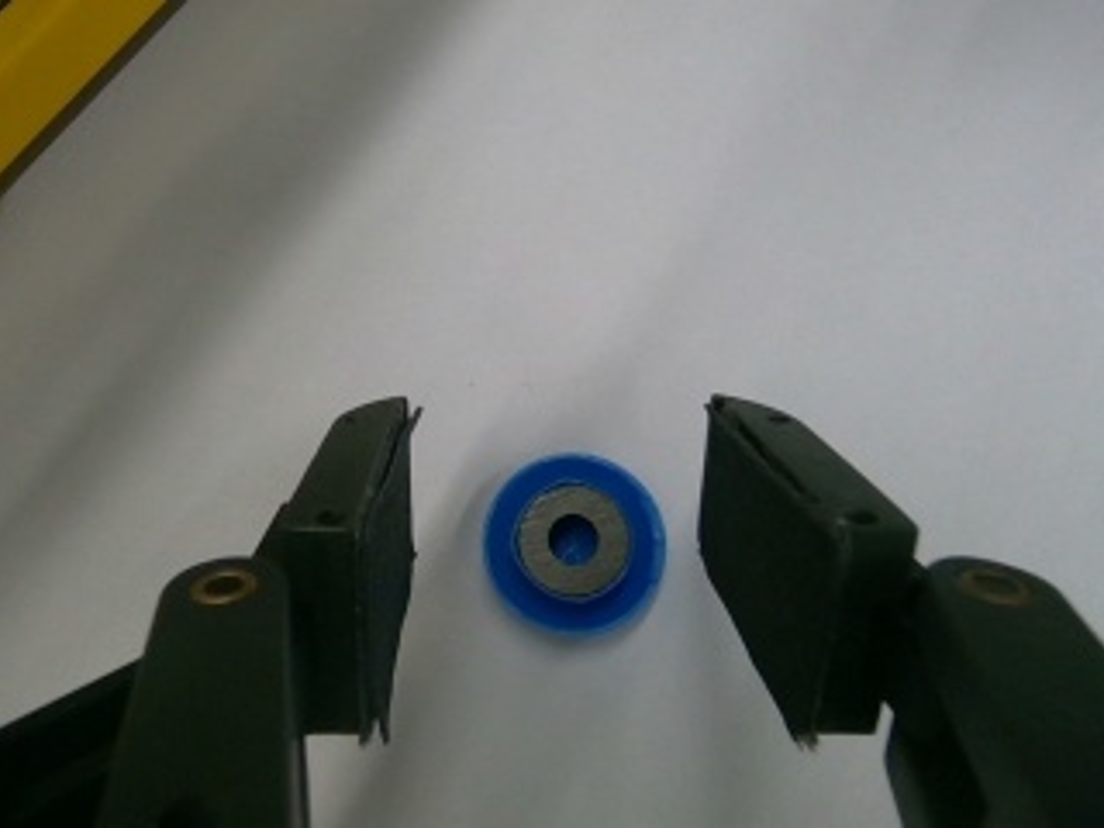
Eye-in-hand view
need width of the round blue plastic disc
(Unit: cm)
around 2.8 cm

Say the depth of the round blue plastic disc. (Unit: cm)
around 11.6 cm

